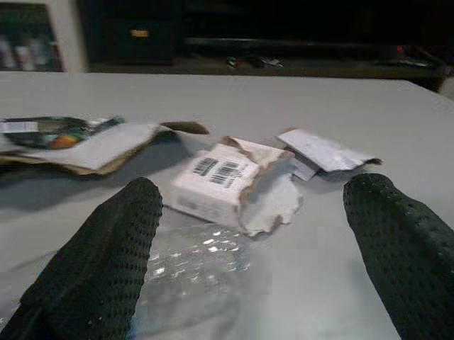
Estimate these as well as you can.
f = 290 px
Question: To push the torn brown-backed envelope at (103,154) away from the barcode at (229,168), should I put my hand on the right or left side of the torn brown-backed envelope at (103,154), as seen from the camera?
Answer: right

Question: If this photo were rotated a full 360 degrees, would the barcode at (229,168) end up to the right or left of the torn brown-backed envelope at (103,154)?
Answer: right

